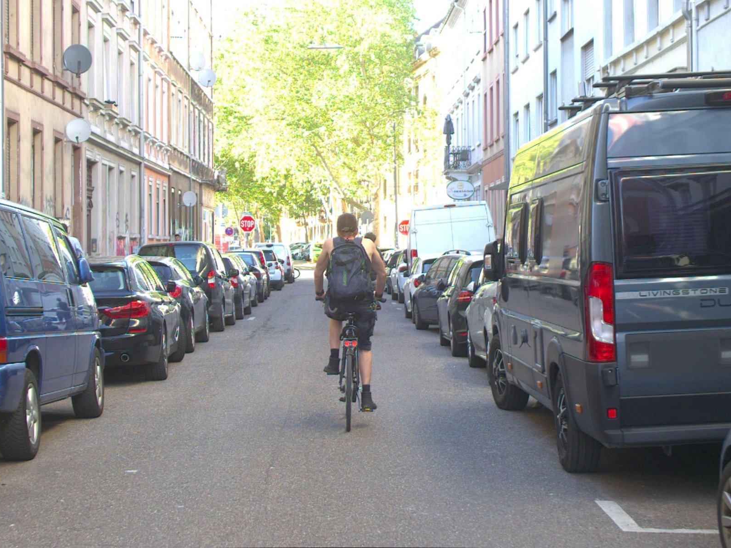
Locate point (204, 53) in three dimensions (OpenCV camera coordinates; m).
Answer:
(-6.89, -9.41, 66.93)

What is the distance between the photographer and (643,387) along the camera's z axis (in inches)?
369

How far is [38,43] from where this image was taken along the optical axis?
31.9 m

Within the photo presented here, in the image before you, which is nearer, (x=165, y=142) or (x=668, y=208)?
(x=668, y=208)

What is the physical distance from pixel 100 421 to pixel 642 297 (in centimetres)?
621

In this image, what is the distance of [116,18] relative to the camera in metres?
42.3

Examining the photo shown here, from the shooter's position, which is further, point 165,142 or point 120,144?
point 165,142

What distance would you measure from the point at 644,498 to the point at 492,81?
52.9m

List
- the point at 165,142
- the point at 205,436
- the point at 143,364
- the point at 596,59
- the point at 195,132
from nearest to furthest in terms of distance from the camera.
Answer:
the point at 205,436, the point at 143,364, the point at 596,59, the point at 165,142, the point at 195,132

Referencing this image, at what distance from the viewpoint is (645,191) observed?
9.39 m

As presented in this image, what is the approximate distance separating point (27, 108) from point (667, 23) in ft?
40.6

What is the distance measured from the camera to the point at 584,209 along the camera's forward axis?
32.1 feet

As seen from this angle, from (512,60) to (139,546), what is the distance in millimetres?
46195

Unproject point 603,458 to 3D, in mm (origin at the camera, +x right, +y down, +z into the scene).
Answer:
(1574, 1213, 10386)

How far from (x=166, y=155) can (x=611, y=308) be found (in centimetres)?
4448

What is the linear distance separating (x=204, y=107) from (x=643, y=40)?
39.1 metres

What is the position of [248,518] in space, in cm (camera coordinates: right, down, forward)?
(-65, 136, 876)

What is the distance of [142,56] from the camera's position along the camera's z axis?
47.8 meters

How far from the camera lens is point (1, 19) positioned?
1119 inches

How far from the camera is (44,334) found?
37.2 feet

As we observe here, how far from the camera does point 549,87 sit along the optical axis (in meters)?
43.6

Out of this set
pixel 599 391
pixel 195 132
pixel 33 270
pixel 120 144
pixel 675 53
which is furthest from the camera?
pixel 195 132

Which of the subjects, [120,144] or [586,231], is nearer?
[586,231]
